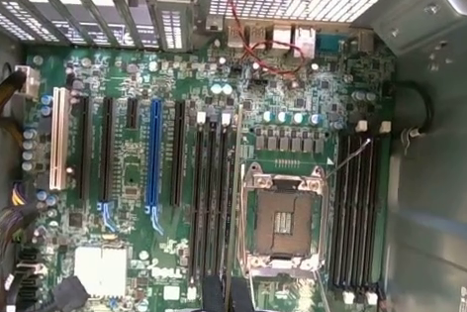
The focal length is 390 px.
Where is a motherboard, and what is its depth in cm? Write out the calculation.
Position in the image: (177, 169)
Edges: (34, 200), (386, 184)
Size in pixels = sqrt((386 - 34)^2 + (200 - 184)^2) = 352 px
Actual size: about 30.8 cm
Distance from the camera = focal length * actual size / size in pixels = 390 * 30.8 / 352 = 34.1 cm
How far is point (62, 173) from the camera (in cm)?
32.6
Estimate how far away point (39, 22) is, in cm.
27.7
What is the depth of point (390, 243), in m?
0.34
